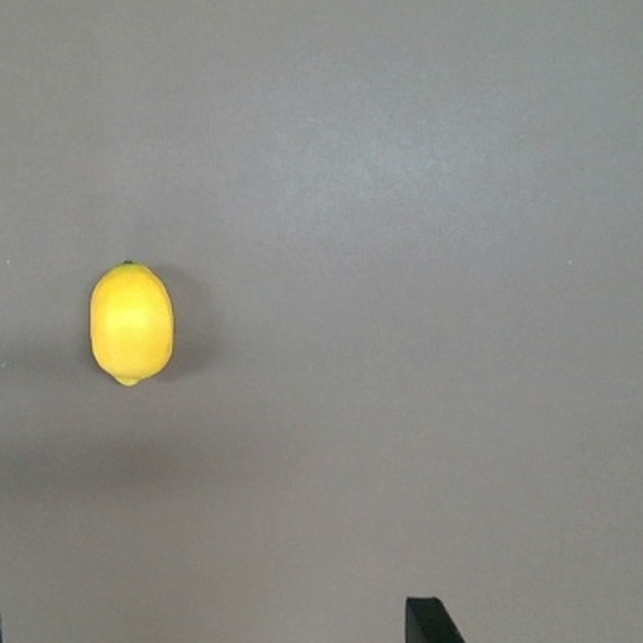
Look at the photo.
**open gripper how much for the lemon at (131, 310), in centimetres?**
6 cm

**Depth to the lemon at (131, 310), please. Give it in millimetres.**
485 mm

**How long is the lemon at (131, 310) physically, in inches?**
4 in

